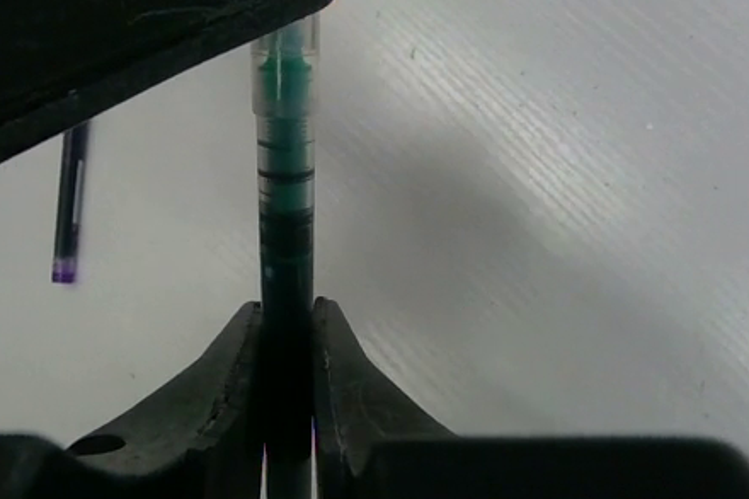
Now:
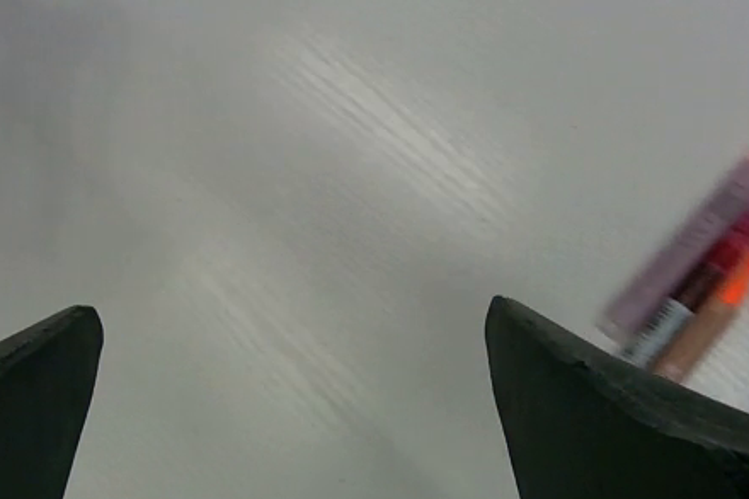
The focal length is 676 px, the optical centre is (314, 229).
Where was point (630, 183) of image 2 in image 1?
out of view
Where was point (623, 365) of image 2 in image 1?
on the gripper
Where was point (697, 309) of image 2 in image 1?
out of view
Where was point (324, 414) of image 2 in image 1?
out of view
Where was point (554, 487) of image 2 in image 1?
on the gripper
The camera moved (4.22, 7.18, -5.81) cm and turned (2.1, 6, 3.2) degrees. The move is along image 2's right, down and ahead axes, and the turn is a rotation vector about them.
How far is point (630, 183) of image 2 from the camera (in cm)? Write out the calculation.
Same point in image 1: out of view, so can't triangulate
Depth by eye ≈ 25.4 cm
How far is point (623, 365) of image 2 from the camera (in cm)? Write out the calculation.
Same point in image 1: it moves with the camera, so can't triangulate
Depth by eye ≈ 10.3 cm
